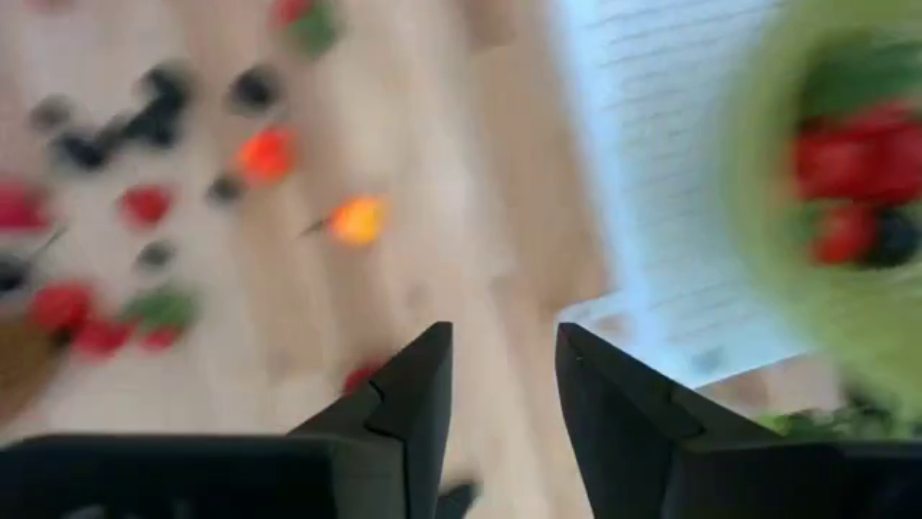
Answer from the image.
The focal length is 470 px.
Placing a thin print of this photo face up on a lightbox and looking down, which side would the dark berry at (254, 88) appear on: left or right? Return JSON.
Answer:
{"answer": "left"}
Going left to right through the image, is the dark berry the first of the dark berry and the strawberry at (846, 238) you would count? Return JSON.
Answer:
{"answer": "yes"}
